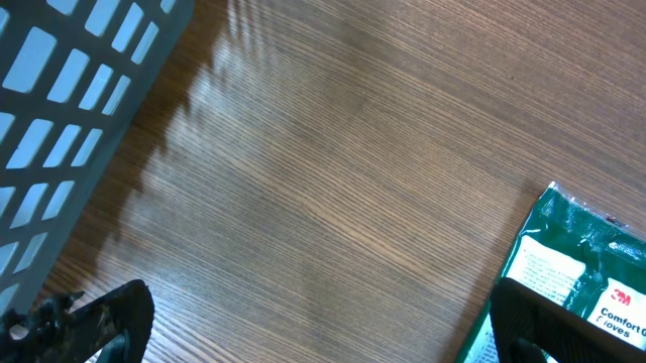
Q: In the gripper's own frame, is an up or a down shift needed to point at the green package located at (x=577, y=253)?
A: Down.
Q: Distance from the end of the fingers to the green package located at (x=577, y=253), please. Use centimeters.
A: Roughly 25.5 centimeters.
